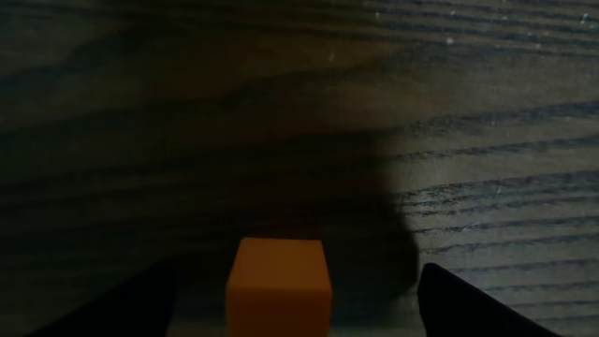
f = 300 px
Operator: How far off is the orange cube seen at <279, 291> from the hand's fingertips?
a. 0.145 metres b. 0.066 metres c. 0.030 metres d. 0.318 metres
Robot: c
